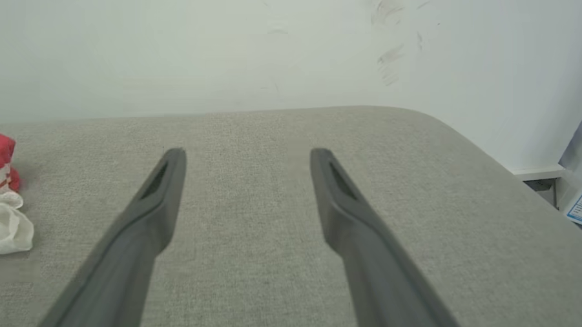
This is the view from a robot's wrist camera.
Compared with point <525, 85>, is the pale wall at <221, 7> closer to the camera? Yes.
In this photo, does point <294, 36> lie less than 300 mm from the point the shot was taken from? No.
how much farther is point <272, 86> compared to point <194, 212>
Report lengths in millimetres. My estimate is 325 mm.
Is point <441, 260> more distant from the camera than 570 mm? No.
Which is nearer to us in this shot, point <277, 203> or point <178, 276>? Looks like point <178, 276>.
